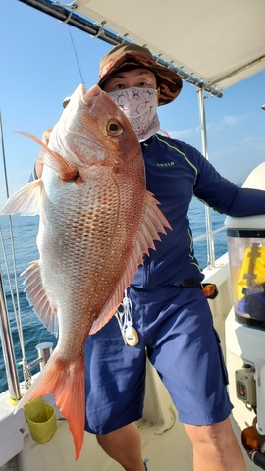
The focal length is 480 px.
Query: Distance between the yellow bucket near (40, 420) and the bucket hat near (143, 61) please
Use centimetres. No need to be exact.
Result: It's about 131 centimetres.
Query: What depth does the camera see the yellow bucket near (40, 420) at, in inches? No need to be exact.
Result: Depth: 68 inches.
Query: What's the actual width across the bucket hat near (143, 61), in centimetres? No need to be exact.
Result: 27 centimetres or so.
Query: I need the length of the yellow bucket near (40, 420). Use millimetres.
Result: I make the yellow bucket near (40, 420) about 158 millimetres.
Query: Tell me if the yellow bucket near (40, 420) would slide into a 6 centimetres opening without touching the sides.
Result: Nope.
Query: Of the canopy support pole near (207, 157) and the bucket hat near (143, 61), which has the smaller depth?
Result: Closer: the bucket hat
